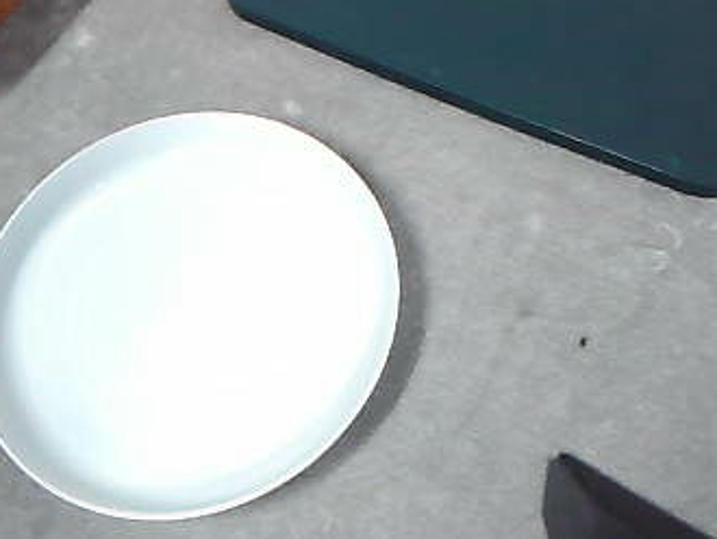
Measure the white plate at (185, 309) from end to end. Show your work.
Physical size ~ 18.4 cm
Endpoints: (27, 474), (342, 159)
Size in the image = sqrt((342 - 27)**2 + (474 - 159)**2) = 445 px
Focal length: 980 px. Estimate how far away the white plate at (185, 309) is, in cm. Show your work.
Depth = focal length * physical size / size in the image = 980 * 18.4 / 445 = 40.5 cm
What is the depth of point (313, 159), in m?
0.426
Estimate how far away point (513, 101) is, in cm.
42.7
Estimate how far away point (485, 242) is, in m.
0.406
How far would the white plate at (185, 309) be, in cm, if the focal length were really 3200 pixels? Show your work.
Depth = focal length * physical size / size in the image = 3200 * 18.4 / 445 = 132.3 cm
